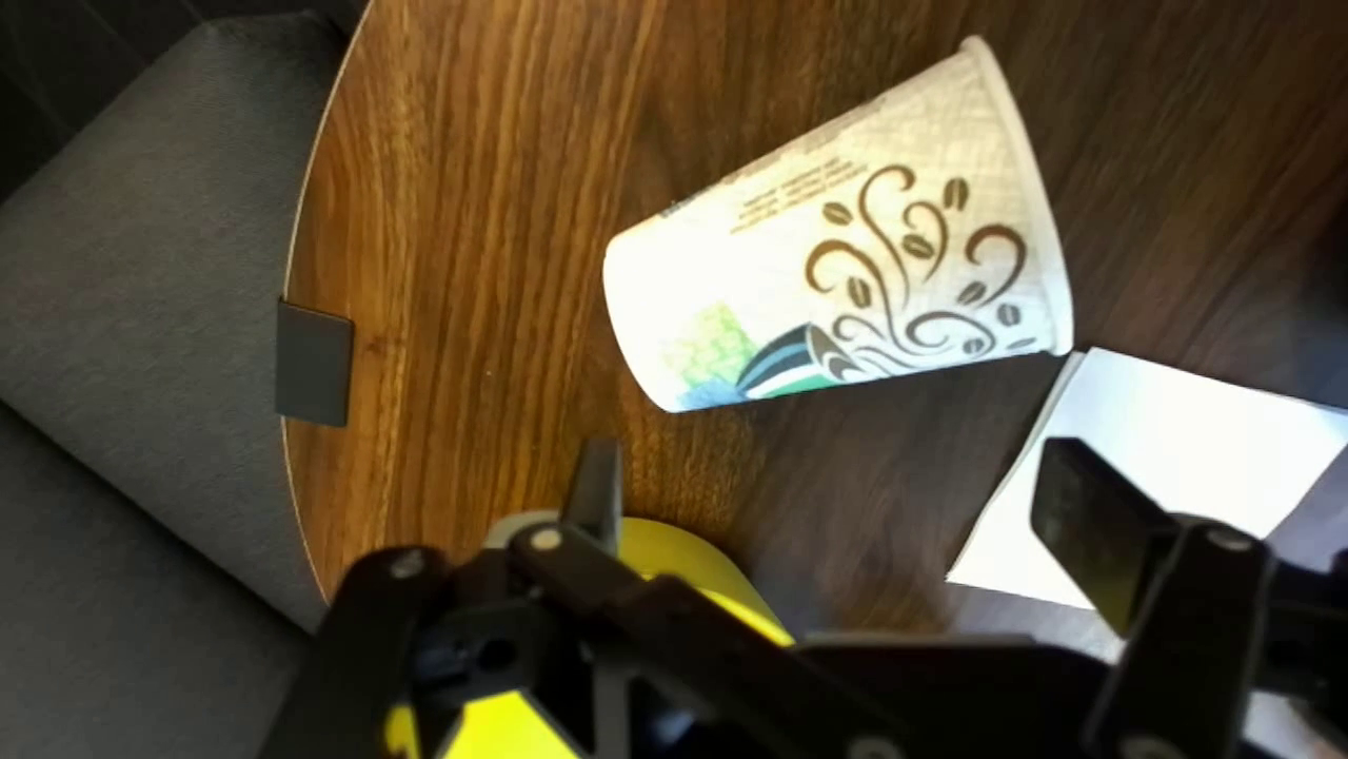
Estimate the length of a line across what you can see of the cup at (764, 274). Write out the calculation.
Actual size ≈ 11.4 cm
Edges: (611, 322), (1044, 188)
Apparent size = √((1044 - 611)² + (322 - 188)²) = 453 px
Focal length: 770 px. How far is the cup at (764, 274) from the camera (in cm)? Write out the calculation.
Depth = focal length · actual size / apparent size = 770 · 11.4 / 453 = 19.4 cm
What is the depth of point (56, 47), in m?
1.320
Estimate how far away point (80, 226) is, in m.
1.029
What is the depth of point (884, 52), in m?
0.237
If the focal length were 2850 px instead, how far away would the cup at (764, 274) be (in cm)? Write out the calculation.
Depth = focal length · actual size / apparent size = 2850 · 11.4 / 453 = 71.7 cm
